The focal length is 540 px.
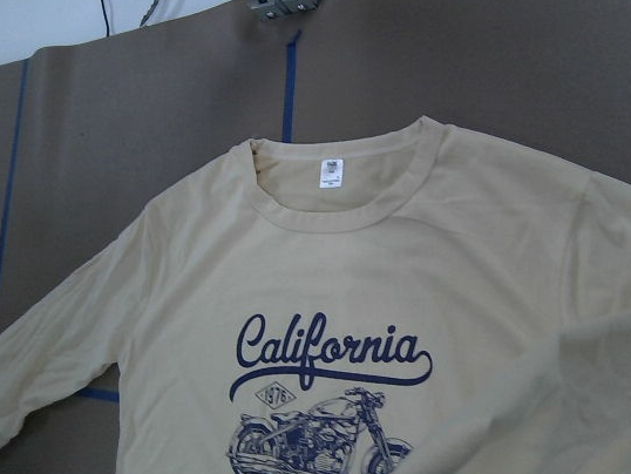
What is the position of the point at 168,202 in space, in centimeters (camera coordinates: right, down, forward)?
(-15.0, -3.5, 55.3)

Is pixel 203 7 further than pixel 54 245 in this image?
Yes

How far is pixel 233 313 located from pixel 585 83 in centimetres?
34.0

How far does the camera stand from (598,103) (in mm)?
388

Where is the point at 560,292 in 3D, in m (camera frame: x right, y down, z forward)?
(0.170, 0.039, 0.376)

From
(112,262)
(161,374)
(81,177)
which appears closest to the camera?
(161,374)

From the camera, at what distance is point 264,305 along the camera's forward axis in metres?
0.480

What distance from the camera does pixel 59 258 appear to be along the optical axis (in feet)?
2.016

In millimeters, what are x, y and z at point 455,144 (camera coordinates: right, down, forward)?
(111, -73, 430)

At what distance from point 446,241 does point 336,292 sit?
0.329 feet

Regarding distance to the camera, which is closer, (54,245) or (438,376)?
(438,376)

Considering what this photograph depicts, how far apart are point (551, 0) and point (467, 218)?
0.179m

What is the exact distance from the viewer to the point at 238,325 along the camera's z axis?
488 mm

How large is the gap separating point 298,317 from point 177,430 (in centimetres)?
15.8

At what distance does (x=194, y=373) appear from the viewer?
0.499m

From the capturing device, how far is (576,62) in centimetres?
40.0

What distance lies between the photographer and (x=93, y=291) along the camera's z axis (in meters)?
0.578

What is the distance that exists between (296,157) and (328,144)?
1.33 inches

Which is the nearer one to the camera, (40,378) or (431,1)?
(431,1)

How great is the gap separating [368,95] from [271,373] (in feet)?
0.835

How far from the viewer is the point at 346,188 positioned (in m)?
0.467

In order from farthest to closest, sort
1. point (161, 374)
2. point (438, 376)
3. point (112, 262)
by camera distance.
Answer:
point (112, 262) → point (161, 374) → point (438, 376)

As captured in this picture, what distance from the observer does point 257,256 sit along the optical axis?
49.5 cm
